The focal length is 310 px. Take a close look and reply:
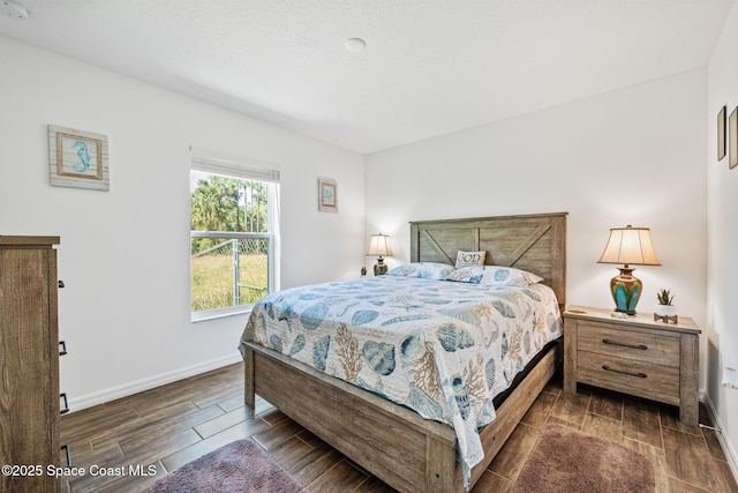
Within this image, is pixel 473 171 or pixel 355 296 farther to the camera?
pixel 473 171

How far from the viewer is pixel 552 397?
247 cm

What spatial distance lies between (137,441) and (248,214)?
218cm

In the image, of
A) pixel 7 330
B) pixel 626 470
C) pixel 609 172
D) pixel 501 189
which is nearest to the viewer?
pixel 7 330

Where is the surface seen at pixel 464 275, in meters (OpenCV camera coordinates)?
(0.95, 0.29, 3.13)

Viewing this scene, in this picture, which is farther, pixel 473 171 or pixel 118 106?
pixel 473 171

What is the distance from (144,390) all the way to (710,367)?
4363 mm

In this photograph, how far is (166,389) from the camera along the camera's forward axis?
2619 mm

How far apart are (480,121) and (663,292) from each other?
7.57 ft

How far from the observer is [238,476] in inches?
63.5

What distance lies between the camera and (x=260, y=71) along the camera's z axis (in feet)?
8.02

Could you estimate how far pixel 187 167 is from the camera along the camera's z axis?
2.87m

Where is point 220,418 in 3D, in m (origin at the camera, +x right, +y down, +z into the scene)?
(-1.03, 1.20, 2.17)

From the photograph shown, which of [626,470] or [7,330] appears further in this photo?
[626,470]

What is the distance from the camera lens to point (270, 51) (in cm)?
219

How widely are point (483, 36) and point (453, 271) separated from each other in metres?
2.04

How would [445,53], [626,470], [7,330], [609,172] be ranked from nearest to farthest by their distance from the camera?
[7,330], [626,470], [445,53], [609,172]

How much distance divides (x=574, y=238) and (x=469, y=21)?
7.06ft

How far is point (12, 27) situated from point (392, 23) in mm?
2390

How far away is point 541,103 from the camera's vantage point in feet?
9.89

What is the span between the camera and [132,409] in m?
2.30

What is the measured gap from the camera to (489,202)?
3541 millimetres

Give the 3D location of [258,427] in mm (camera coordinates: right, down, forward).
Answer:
(-728, 1196, 2059)
